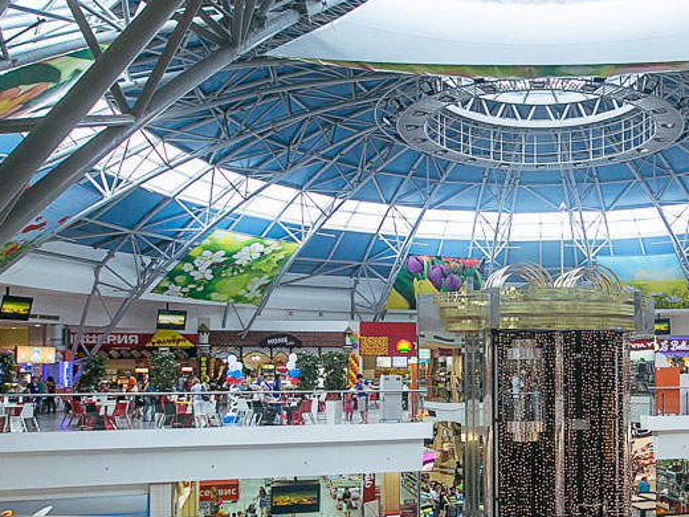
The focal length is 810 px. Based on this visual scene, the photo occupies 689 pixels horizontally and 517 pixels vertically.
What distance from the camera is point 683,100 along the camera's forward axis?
2405 cm

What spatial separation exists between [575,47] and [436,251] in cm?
2287

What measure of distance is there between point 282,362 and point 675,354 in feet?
66.1

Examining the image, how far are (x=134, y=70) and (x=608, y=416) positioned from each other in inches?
579

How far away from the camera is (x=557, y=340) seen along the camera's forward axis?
1653 centimetres

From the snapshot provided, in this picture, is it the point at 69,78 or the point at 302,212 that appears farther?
the point at 302,212

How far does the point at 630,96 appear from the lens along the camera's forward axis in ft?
77.6

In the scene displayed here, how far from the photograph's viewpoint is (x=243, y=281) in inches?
1533

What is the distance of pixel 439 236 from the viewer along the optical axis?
135 feet

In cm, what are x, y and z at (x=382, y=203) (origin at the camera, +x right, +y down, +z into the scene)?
(191, -243, 3751)

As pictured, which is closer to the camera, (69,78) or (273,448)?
(69,78)

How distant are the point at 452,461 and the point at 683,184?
17969 mm

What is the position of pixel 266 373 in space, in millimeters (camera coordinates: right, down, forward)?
(-3087, 4996, 36080)

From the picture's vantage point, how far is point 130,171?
30.8 metres

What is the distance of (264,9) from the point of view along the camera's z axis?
15.0 meters

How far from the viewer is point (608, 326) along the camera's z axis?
16472 mm

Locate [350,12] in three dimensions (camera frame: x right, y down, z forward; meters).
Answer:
(0.30, -5.51, 19.36)

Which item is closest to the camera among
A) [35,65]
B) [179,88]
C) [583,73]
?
[179,88]

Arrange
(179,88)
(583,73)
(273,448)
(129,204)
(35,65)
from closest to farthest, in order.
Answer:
(179,88)
(35,65)
(583,73)
(273,448)
(129,204)

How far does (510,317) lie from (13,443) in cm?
1249

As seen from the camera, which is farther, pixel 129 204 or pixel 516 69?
pixel 129 204

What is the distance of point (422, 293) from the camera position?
1873cm

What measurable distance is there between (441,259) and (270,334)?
34.4 feet
